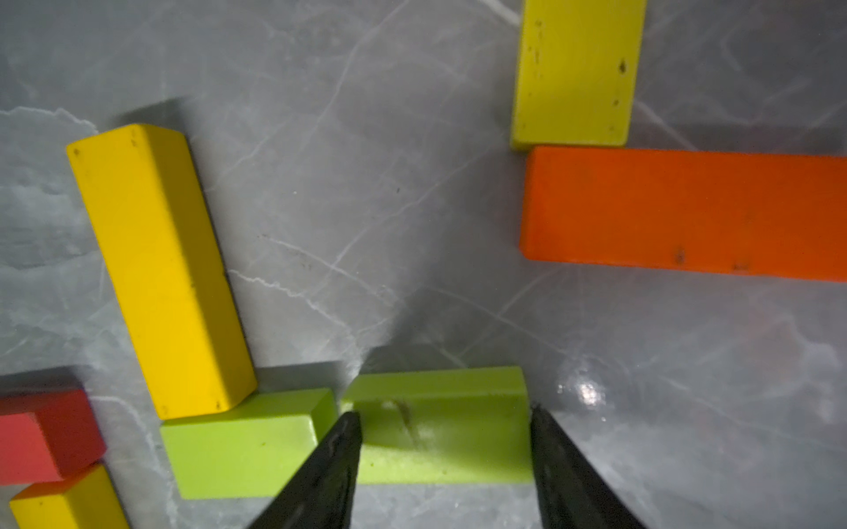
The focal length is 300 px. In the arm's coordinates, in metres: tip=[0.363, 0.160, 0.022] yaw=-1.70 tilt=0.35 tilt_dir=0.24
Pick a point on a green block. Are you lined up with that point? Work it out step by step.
Green block: at (440, 458)
Spot straight below the gripper: (434, 429)
Offset right in the picture ≈ 0.003 m
Offset up in the picture ≈ -0.005 m
Picture right, in the arm's axes = (cos(yaw), sin(yaw)) = (cos(-1.70), sin(-1.70)) = (-0.129, -0.992)
Picture up, in the arm's axes = (-sin(yaw), cos(yaw)) = (0.992, -0.129)
Move = offset right * picture right + offset up * picture up = 0.003 * (-0.129, -0.992) + (-0.005) * (0.992, -0.129) = (-0.005, -0.002) m
New position = tip + move = (0.363, 0.160) + (-0.005, -0.002) = (0.358, 0.158) m
Length of the move = sqrt((-0.005)^2 + (-0.002)^2) = 0.005 m
Lined up (within 0.02 m)? 0.005 < 0.02, so yes
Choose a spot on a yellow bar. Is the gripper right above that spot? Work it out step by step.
Yellow bar: at (156, 270)
Spot straight below the gripper: (434, 429)
Offset right in the picture ≈ -0.091 m
Offset up in the picture ≈ 0.046 m
Picture right, in the arm's axes = (cos(yaw), sin(yaw)) = (cos(-1.70), sin(-1.70)) = (-0.129, -0.992)
Picture up, in the arm's axes = (-sin(yaw), cos(yaw)) = (0.992, -0.129)
Move = offset right * picture right + offset up * picture up = -0.091 * (-0.129, -0.992) + 0.046 * (0.992, -0.129) = (0.057, 0.084) m
New position = tip + move = (0.363, 0.160) + (0.057, 0.084) = (0.420, 0.244) m
Length of the move = sqrt(0.057^2 + 0.084^2) = 0.102 m
Lined up (within 0.02 m)? 0.102 >= 0.02, so no
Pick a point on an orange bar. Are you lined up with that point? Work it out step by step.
Orange bar: at (687, 210)
Spot straight below the gripper: (434, 429)
Offset right in the picture ≈ 0.064 m
Offset up in the picture ≈ 0.065 m
Picture right, in the arm's axes = (cos(yaw), sin(yaw)) = (cos(-1.70), sin(-1.70)) = (-0.129, -0.992)
Picture up, in the arm's axes = (-sin(yaw), cos(yaw)) = (0.992, -0.129)
Move = offset right * picture right + offset up * picture up = 0.064 * (-0.129, -0.992) + 0.065 * (0.992, -0.129) = (0.056, -0.072) m
New position = tip + move = (0.363, 0.160) + (0.056, -0.072) = (0.419, 0.088) m
Length of the move = sqrt(0.056^2 + (-0.072)^2) = 0.091 m
Lined up (within 0.02 m)? 0.091 >= 0.02, so no
